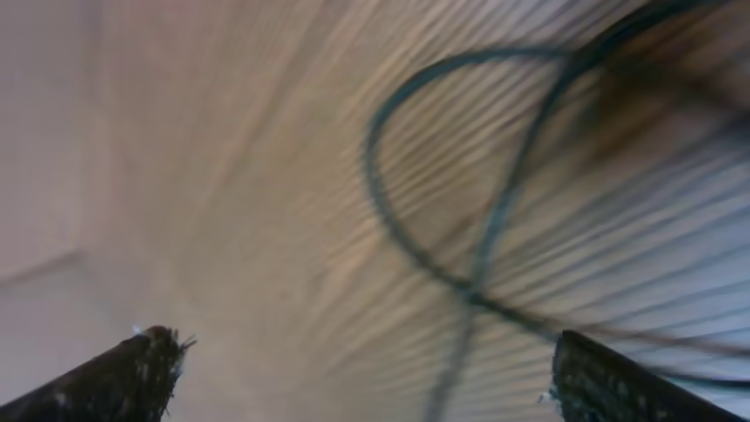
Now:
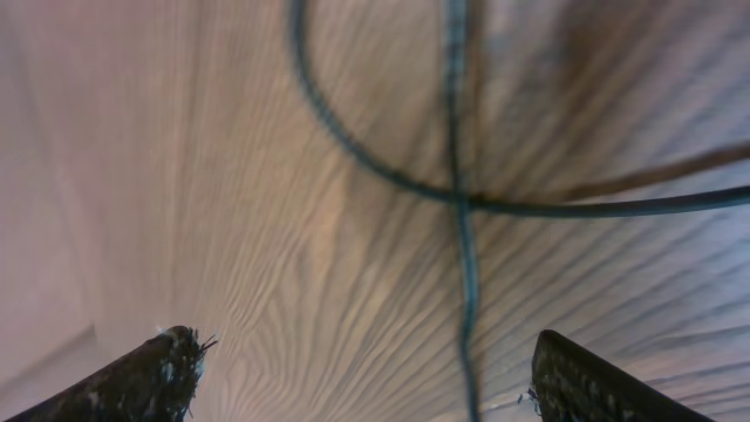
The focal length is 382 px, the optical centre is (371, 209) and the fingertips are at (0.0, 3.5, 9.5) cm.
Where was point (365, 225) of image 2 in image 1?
[381, 277]
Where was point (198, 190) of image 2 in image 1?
[239, 195]
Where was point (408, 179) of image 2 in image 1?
[429, 261]
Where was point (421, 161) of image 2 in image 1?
[448, 251]
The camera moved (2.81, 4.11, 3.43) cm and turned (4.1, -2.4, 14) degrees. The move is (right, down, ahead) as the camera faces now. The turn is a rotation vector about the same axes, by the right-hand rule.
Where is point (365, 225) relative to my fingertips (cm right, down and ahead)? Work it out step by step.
Same point in image 1: (381, 277)
Lens distortion: small
Corrected for the turn = (381, 277) rotated by (-4.1, 2.4, -14) degrees = (417, 299)
Parallax in y = 299 - 225 = 74 px
Pixels from centre = 299 - 209 = 90 px
Depth = (focal length * move down - pixels from centre * move ahead) / parallax = (382 * 4.11 - 90 * 3.43) / 74 = (1570.02 - 308.7) / 74 = 1261.32 / 74 = 17.0 cm
Right of the camera = (x - centre x) * depth / focal length = (365 - 371) * 17.0 / 382 = -0.3 cm
Down from the camera = (y - centre y) * depth / focal length = (225 - 209) * 17.0 / 382 = 0.7 cm
Offset = (right, down, depth) - fingertips = (-0.3, 0.7, 17.0) - (0.0, 3.5, 9.5) = (-0.3, -2.8, 7.5) cm
Is that point where the fingertips would close? no
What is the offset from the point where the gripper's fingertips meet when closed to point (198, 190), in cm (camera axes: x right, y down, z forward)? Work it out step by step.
Same point in image 1: (239, 195)
Lens distortion: small
Corrected for the turn = (239, 195) rotated by (-4.1, 2.4, -14) degrees = (260, 252)
Parallax in x = 260 - 198 = 62 px
Pixels from centre = 260 - 371 = -111 px
Depth = (focal length * move right - pixels from centre * move ahead) / parallax = (382 * 2.81 - (-111) * 3.43) / 62 = (1073.42 - (-380.73)) / 62 = 1454.15 / 62 = 23.5 cm
Right of the camera = (x - centre x) * depth / focal length = (198 - 371) * 23.5 / 382 = -10.6 cm
Down from the camera = (y - centre y) * depth / focal length = (190 - 209) * 23.5 / 382 = -1.2 cm
Offset = (right, down, depth) - fingertips = (-10.6, -1.2, 23.5) - (0.0, 3.5, 9.5) = (-10.6, -4.7, 14.0) cm
Is that point where the fingertips would close? no
